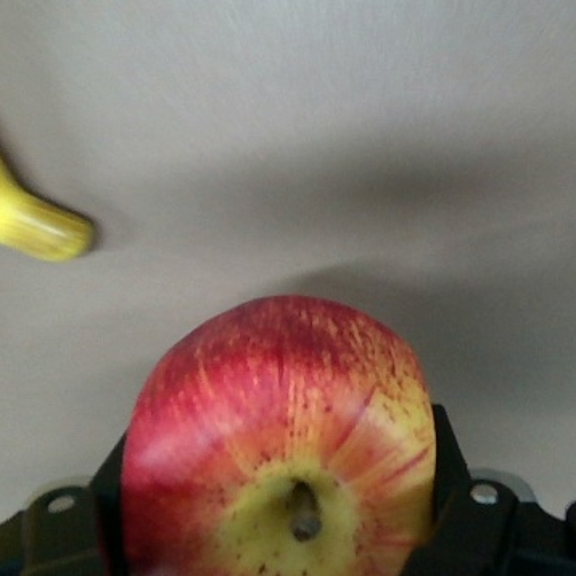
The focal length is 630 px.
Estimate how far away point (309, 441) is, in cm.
12.7
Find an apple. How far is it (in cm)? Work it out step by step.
Location: (279, 451)
Opposite edges: (126, 437), (433, 437)
Span in pixels = 433 − 126 = 307 px
True span ≈ 6.5 cm
Depth = focal length × true span ÷ span in pixels = 630 × 6.5 ÷ 307 = 13.3 cm
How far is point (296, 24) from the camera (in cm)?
19.3
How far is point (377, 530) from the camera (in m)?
0.127
